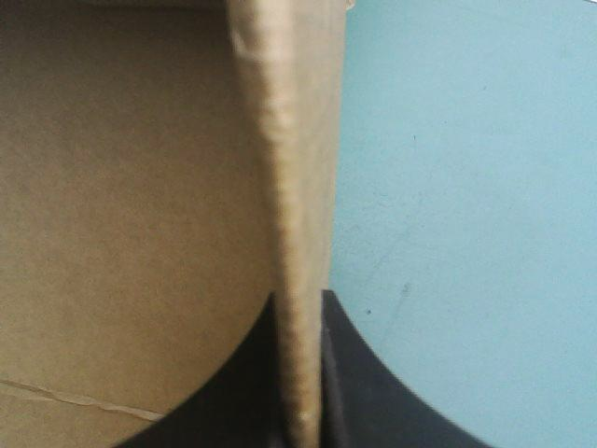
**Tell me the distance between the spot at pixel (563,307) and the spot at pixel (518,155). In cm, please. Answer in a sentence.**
I'd say 14.1 cm.

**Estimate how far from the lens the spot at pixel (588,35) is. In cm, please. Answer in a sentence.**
It's roughly 47.5 cm from the lens.

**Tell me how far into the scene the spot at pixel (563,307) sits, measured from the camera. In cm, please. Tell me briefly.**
Looks like 38.9 cm.

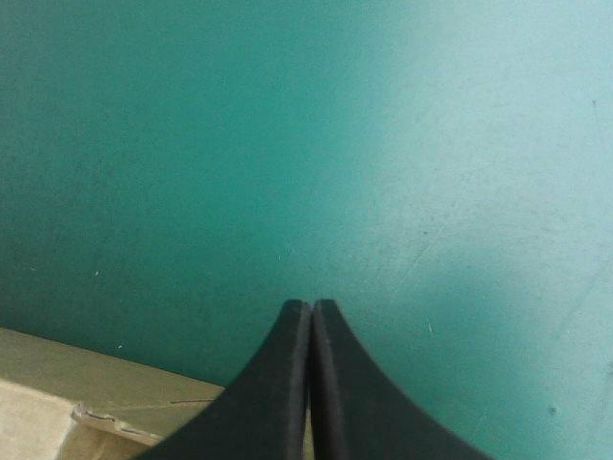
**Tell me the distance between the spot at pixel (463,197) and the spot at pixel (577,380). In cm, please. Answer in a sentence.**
I'd say 11.5 cm.

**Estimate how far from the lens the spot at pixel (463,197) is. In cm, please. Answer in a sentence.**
It's roughly 28.8 cm from the lens.

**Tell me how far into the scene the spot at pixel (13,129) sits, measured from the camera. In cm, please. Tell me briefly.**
Looks like 41.5 cm.

